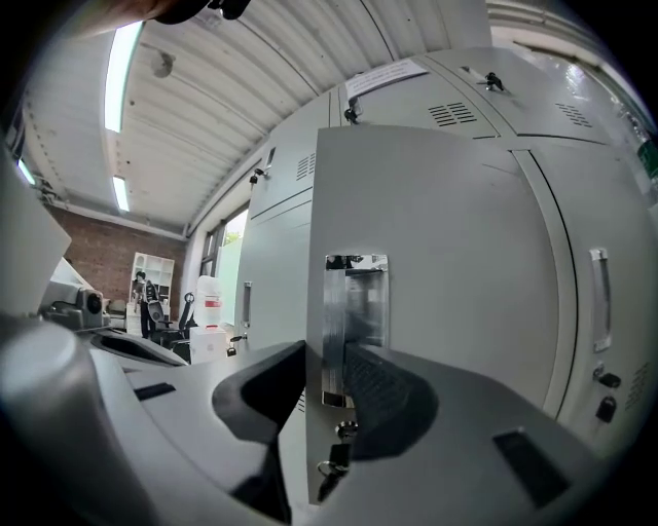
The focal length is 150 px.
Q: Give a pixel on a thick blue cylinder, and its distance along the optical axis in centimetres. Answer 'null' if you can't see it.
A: null
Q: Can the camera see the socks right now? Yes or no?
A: no
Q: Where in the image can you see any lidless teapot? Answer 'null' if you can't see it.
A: null
